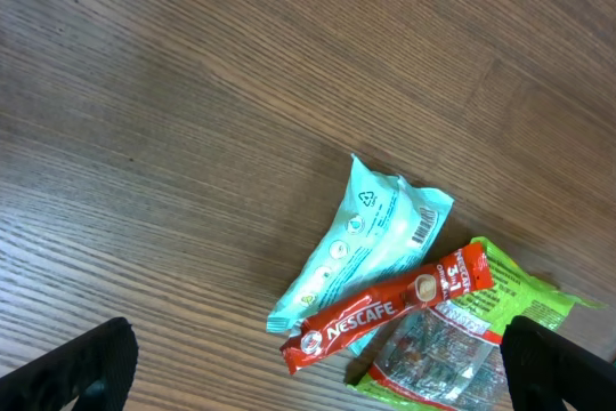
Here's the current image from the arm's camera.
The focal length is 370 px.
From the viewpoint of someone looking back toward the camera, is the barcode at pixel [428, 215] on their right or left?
left
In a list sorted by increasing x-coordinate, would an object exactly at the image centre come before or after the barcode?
before
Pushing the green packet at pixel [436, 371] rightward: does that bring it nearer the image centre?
no
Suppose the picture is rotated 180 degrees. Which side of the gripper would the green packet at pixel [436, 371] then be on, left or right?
left
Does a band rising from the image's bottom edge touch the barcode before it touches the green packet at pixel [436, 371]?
no
